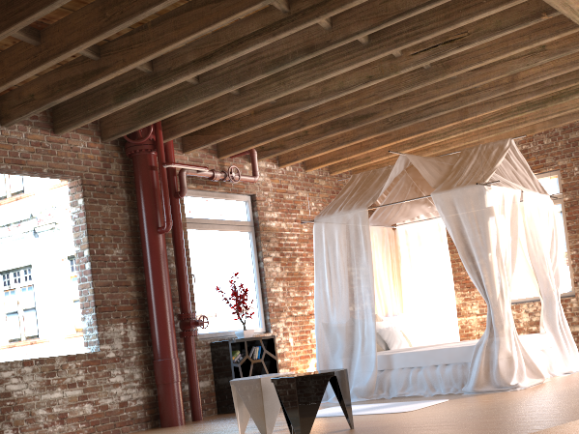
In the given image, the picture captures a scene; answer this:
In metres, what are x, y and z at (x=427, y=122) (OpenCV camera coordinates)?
(1.77, -1.21, 10.96)

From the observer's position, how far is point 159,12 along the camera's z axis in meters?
7.14

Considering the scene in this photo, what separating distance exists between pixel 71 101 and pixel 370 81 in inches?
117

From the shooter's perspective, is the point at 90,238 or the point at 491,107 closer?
the point at 90,238

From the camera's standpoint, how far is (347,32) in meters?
7.49

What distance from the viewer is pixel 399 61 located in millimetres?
8523

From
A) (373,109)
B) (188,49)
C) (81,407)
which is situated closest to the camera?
(188,49)

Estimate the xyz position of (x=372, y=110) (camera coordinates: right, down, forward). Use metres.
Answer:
(0.97, -1.24, 10.10)

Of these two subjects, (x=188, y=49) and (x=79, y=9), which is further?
(x=188, y=49)

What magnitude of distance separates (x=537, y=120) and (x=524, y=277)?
229 cm

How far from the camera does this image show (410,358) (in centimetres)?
904

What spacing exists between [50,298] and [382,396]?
19.2 metres

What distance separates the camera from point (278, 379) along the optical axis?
658 cm

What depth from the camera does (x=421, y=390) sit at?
8.80 meters

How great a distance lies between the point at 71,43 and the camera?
6.96 meters

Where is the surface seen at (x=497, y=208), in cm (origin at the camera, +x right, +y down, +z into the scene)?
(215, -10, 871)

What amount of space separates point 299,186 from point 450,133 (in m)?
2.21

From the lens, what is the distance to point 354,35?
745 centimetres

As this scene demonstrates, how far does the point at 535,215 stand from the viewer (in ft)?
30.7

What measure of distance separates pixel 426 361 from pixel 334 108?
3.01m

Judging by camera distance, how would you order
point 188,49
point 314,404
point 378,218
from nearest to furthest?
point 314,404, point 188,49, point 378,218

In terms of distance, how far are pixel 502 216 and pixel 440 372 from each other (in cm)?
176

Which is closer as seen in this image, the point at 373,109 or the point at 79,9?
the point at 79,9
